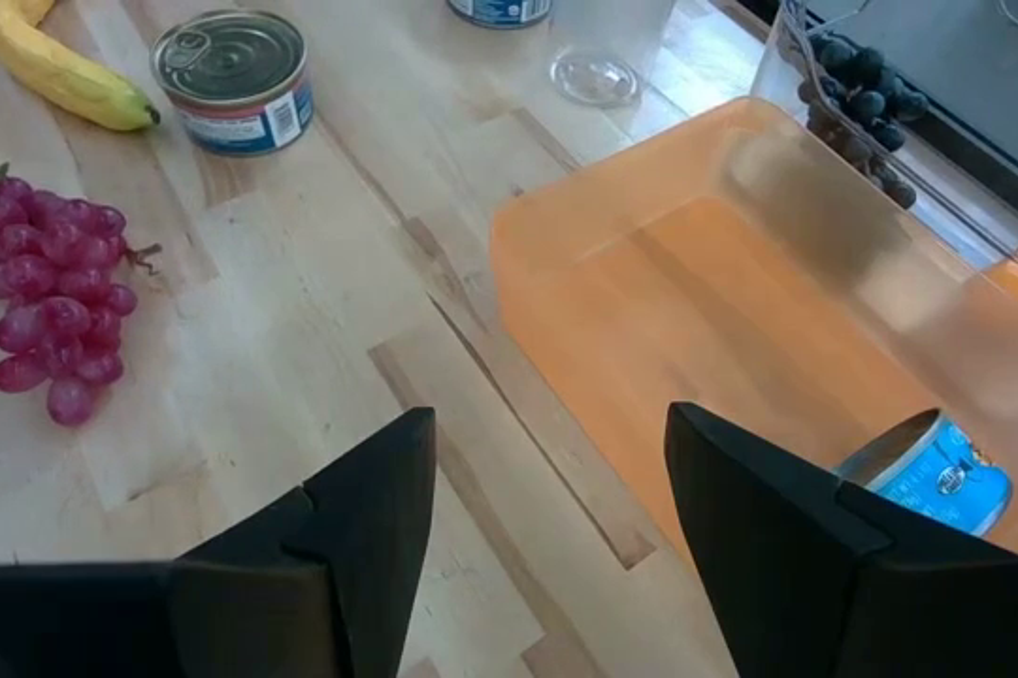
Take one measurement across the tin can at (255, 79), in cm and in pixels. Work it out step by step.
Physical size ≈ 7.6 cm
Opposite edges: (167, 92), (305, 73)
Apparent size = √((305 − 167)² + (92 − 73)²) = 139 px
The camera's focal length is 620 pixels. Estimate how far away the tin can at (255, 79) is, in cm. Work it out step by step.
Distance from the camera = focal length × physical size ÷ apparent size = 620 × 7.6 ÷ 139 = 33.9 cm
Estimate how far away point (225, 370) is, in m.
0.299
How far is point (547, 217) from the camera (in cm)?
30.7
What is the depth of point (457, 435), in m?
0.291
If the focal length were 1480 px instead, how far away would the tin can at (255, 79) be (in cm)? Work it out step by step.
Distance from the camera = focal length × physical size ÷ apparent size = 1480 × 7.6 ÷ 139 = 80.9 cm
